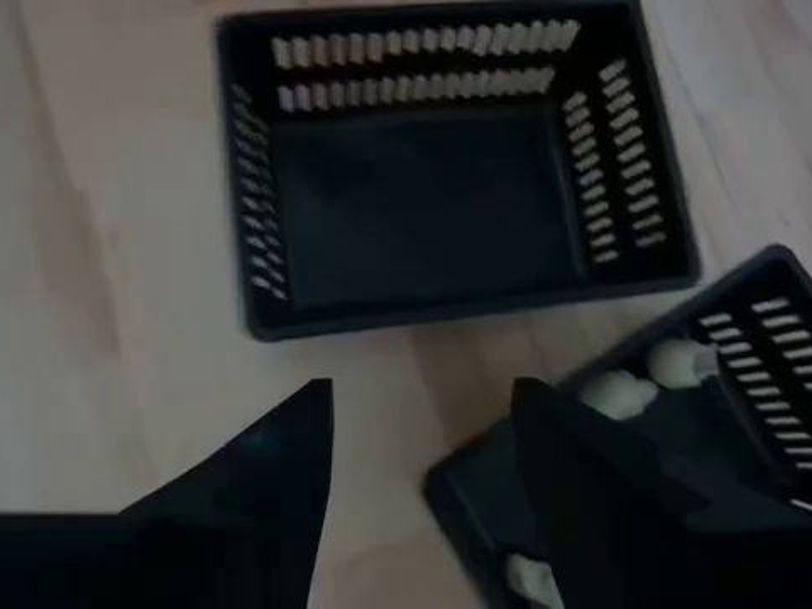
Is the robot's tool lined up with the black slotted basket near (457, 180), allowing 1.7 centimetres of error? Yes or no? No
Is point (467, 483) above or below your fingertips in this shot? Below
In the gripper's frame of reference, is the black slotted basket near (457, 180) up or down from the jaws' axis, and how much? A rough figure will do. 2 centimetres up
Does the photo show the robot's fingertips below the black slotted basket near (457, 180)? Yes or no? Yes
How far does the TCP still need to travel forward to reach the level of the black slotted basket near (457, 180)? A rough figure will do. Around 15 centimetres
